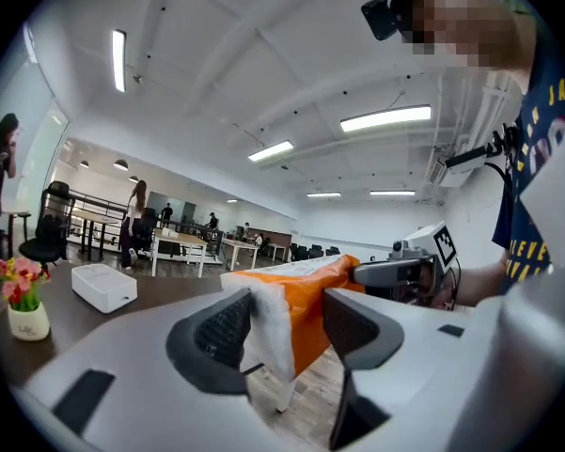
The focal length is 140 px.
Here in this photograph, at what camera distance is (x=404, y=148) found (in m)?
2.358

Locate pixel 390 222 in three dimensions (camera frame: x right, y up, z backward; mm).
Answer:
(3904, 115, -4386)

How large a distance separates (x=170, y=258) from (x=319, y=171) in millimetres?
4898

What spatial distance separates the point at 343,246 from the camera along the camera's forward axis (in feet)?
17.572

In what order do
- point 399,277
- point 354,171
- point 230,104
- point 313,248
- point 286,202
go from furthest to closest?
point 286,202, point 313,248, point 354,171, point 230,104, point 399,277

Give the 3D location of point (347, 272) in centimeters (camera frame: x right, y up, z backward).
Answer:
(8.1, -5.9, -16.4)

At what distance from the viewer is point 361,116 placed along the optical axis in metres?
1.445

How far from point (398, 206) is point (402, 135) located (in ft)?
9.887

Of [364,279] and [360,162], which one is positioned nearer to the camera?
[364,279]

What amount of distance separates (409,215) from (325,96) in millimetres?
4700

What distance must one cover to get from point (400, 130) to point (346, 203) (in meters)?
3.650

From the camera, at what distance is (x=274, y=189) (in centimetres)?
553.8

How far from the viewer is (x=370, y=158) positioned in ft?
10.150

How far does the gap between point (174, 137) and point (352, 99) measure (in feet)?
13.314

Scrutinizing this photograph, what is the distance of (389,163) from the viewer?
2.995m

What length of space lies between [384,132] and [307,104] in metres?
1.685

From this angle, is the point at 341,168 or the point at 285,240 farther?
the point at 285,240

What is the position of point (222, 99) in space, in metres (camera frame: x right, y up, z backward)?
(-1.288, 2.678, -2.248)

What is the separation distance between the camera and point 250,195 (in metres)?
4.727

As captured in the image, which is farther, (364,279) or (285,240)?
(285,240)

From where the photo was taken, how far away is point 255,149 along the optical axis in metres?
3.851

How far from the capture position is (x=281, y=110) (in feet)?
8.000

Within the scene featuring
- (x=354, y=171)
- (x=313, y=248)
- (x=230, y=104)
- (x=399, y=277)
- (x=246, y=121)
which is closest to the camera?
(x=399, y=277)
